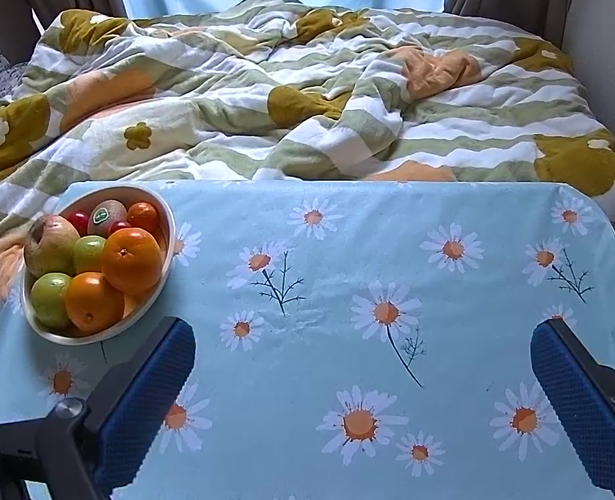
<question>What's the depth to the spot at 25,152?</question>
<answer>80.6 centimeters.</answer>
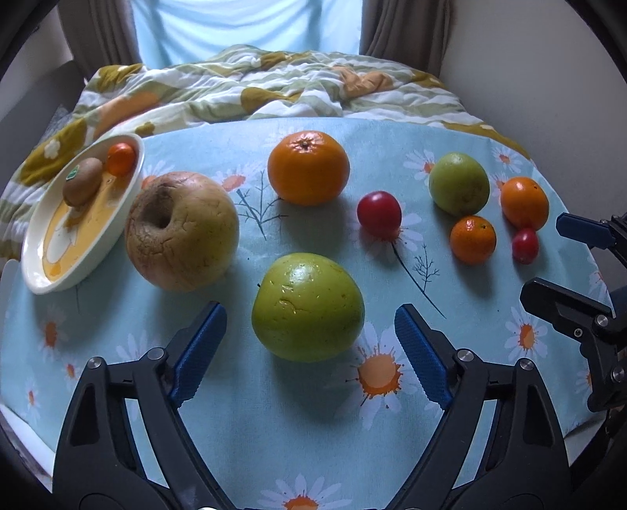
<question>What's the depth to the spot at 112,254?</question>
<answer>15.5 centimeters.</answer>
